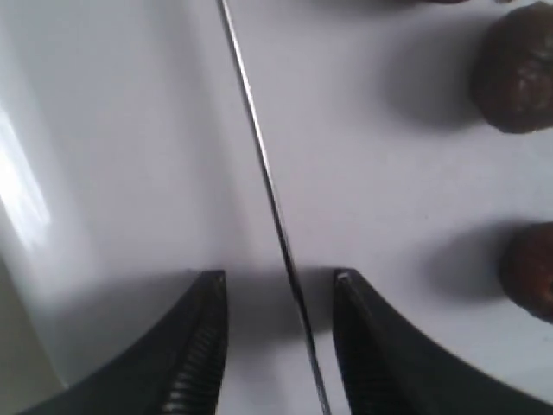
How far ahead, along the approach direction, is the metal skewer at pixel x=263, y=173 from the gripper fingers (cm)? 0.7
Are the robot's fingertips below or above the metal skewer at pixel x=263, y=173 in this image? below
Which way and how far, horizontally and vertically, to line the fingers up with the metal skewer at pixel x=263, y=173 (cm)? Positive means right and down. [-0.5, -3.6]
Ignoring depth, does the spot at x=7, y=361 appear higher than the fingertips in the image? no
